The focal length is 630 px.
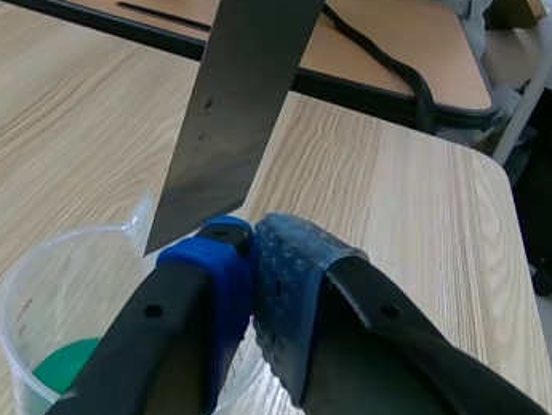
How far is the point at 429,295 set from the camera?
0.415 metres

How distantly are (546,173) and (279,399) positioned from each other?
1597 millimetres

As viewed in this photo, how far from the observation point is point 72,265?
0.799 ft

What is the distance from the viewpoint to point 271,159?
0.500 metres

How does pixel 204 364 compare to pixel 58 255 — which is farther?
pixel 58 255

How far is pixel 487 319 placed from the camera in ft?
1.351

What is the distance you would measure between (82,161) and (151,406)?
390mm

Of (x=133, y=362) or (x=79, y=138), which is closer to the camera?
(x=133, y=362)

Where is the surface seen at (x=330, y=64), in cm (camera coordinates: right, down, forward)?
(5.4, -14.6, 65.9)

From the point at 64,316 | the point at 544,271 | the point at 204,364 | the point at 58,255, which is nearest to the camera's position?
the point at 204,364

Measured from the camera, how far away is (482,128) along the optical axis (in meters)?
0.659

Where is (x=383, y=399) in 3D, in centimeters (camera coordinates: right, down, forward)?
(1.4, 2.6, 8.7)

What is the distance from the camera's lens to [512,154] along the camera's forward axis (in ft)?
6.299

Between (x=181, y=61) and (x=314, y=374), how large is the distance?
54.3 cm

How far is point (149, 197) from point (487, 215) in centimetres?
27.1

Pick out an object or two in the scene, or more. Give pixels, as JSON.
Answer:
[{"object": "strip", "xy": [256, 31]}]

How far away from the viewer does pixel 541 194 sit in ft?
5.728

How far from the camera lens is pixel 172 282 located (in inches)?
3.82
